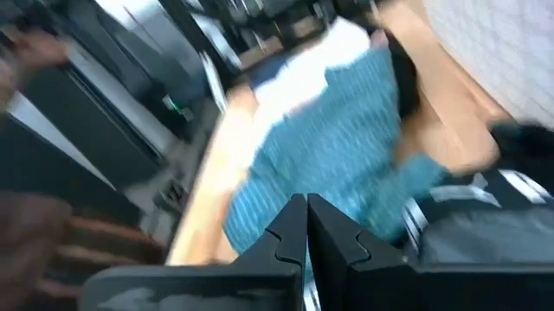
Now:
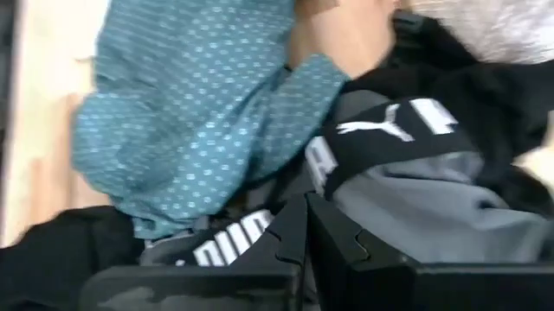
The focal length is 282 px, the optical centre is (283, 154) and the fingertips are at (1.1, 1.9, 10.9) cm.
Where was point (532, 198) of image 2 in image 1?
out of view
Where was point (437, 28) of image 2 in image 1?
[539, 128]
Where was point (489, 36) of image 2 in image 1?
out of view
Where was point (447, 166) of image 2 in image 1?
[536, 220]
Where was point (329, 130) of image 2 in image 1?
[422, 201]
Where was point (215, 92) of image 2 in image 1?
[332, 174]
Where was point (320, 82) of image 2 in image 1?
[419, 172]
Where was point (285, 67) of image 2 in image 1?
[390, 165]
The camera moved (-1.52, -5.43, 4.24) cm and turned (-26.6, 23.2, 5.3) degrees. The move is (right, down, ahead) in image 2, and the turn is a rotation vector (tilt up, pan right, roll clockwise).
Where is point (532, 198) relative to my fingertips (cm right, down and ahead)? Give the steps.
In image 1: out of view, so can't triangulate
Depth by eye ~ 16.8 cm
Right of the camera ~ 15.0 cm
Down from the camera ~ 2.6 cm
From the fingertips = (right, down, depth) - fingertips = (15.0, 2.6, 16.8) - (1.1, 1.9, 10.9) = (13.9, 0.7, 5.9) cm
Would the fingertips close on that exact spot? no
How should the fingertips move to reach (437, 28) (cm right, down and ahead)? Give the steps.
In image 1: (539, 128)
Lens distortion: small
Without the rotation = (539, 128) rotated by (26.6, -23.2, -5.3) degrees = (394, -15)
Disparity in x = 394 - 437 = -43 px
Pixels from centre = 394 - 283 = 111 px
Depth = (focal length * move right - pixels from centre * move ahead) / disparity = (282 * (-1.52) - 111 * 4.24) / (-43) = (-428.64 - 470.64) / (-43) = -899.28 / (-43) = 20.9 cm
Right of the camera ~ 11.6 cm
Down from the camera ~ -9.5 cm
From the fingertips = (right, down, depth) - fingertips = (11.6, -9.5, 20.9) - (1.1, 1.9, 10.9) = (10.5, -11.4, 10.0) cm
Would the fingertips close on that exact spot? no
